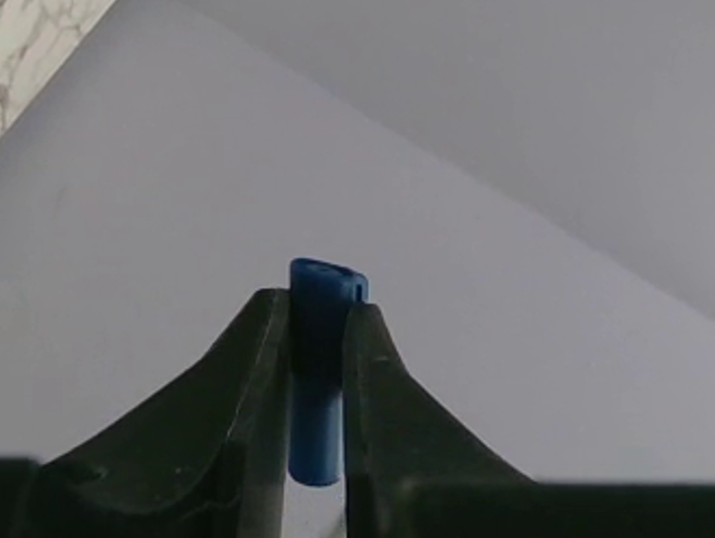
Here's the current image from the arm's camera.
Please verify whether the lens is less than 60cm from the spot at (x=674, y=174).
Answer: Nope
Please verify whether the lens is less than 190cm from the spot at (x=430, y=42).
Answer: Yep
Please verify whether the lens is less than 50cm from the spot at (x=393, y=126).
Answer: Nope
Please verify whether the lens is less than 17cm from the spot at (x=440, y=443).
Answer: Yep
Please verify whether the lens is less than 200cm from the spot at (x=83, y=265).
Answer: Yep
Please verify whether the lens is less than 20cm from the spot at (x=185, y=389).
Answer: Yep
